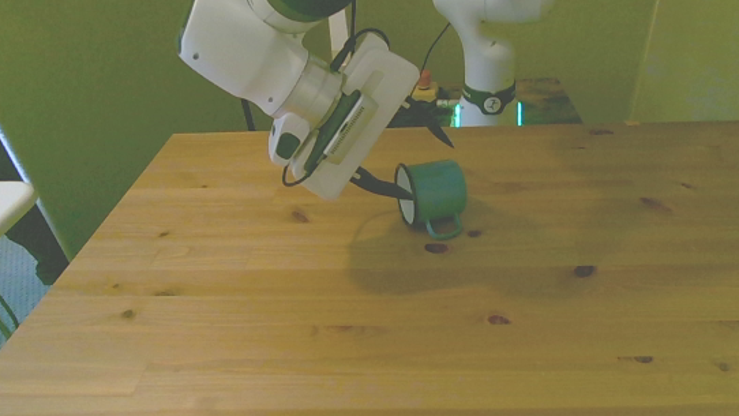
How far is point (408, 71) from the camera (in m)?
0.632
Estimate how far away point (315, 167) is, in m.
0.648
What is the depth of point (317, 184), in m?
0.653
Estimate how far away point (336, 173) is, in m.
0.656
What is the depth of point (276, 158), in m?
0.614
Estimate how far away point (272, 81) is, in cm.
57.0
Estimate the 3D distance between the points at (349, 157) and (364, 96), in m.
0.078
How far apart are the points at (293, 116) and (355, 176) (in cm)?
12.1
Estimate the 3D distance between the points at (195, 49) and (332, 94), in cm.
14.7
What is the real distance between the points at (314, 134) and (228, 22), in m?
0.154
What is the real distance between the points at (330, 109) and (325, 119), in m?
0.013
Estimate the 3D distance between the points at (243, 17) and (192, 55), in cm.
6.5
